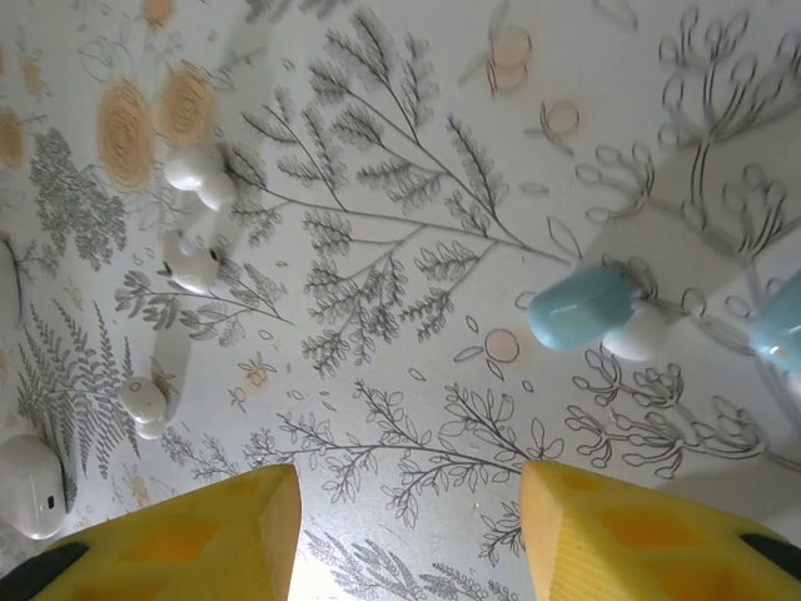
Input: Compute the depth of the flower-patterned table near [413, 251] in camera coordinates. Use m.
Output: 0.133 meters
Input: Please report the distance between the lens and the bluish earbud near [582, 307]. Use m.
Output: 0.103 meters
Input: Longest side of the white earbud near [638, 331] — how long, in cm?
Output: 1.3 centimeters
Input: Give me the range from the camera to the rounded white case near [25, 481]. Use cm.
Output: 27.6 centimeters
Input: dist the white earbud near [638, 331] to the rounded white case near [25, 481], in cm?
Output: 33.1 centimeters
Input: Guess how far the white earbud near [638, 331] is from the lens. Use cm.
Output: 10.6 centimeters
